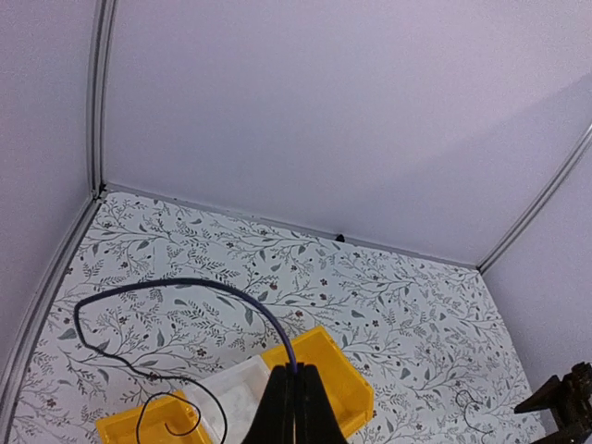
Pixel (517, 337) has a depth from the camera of 75 centimeters.
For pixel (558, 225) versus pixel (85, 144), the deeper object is pixel (558, 225).
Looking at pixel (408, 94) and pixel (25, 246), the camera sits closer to pixel (25, 246).
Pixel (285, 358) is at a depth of 44 centimeters.
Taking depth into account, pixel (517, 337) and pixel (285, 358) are 78 centimeters apart.
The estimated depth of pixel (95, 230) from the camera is 54 centimeters.
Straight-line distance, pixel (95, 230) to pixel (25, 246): 16 centimeters.
